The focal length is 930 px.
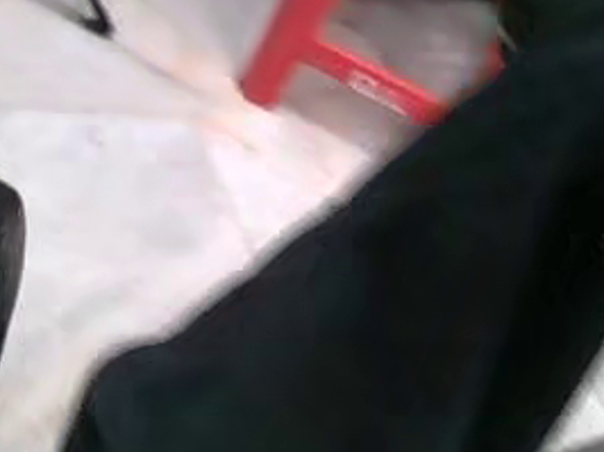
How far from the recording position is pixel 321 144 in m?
1.12

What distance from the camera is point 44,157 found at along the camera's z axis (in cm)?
100.8

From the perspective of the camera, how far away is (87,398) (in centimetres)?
14.2

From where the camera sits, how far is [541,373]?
11.9 cm

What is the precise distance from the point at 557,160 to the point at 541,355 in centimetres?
2.6

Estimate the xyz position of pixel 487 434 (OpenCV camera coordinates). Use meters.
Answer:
(0.023, 0.026, 0.121)

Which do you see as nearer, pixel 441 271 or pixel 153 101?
pixel 441 271

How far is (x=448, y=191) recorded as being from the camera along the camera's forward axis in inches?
4.32

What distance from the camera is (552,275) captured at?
11.2cm

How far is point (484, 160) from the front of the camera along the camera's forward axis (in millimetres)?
108

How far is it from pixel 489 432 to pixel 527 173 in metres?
0.04

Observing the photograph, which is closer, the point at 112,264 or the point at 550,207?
the point at 550,207

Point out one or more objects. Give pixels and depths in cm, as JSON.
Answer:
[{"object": "cloth", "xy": [425, 344], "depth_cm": 11.1}]

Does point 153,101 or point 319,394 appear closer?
point 319,394

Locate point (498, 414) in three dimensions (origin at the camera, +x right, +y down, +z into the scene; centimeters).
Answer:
(2.5, 2.4, 11.9)

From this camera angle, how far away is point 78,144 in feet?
3.38

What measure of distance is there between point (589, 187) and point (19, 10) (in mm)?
1132

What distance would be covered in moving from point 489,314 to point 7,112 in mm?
999
